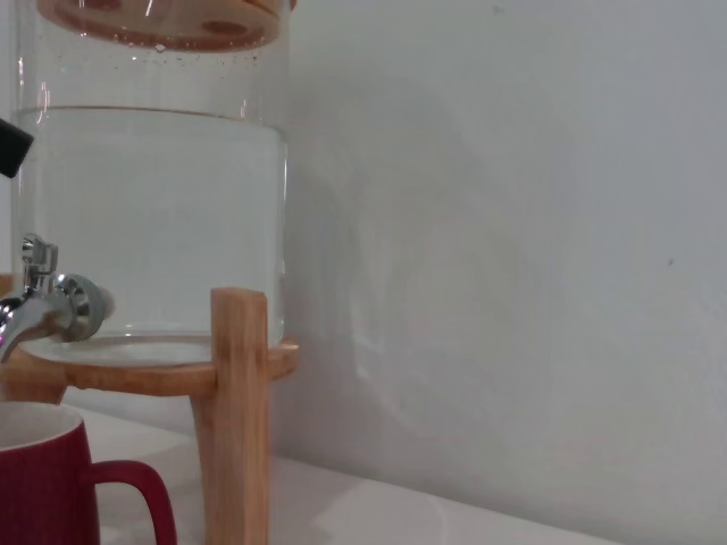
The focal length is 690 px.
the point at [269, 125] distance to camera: 383 mm
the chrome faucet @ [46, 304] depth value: 322 mm
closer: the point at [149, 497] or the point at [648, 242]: The point at [149, 497]
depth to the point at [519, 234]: 422 mm
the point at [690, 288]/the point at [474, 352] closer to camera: The point at [690, 288]
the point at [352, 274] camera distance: 488 mm
